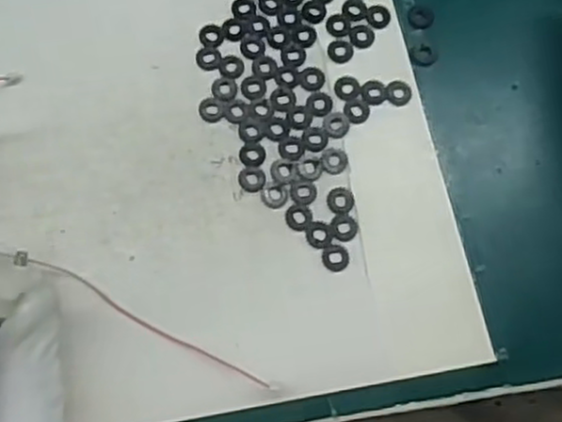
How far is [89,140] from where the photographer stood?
287 mm

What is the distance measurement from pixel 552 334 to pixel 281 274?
10.5cm

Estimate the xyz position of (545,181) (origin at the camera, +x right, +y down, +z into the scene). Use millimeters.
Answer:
(105, -13, 305)

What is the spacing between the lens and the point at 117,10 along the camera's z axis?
0.985 ft

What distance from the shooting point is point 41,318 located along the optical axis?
23.9cm

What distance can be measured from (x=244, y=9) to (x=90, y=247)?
0.12 meters

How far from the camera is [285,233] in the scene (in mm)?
285

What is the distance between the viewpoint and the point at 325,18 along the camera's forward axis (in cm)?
30.7

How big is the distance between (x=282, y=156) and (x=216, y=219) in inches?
1.45

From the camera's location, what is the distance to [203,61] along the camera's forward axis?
0.30 metres

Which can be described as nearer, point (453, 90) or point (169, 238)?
point (169, 238)

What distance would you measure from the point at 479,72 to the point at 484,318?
0.10m

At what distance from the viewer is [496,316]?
29.1 cm

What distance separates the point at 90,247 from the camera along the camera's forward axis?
27.5cm

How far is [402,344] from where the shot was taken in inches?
11.17

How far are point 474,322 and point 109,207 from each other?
14.6cm

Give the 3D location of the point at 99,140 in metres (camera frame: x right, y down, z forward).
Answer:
(-0.074, -0.028, 0.287)

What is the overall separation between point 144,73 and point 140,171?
4.3cm

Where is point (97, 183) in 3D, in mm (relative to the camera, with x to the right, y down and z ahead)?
(-73, -11, 283)
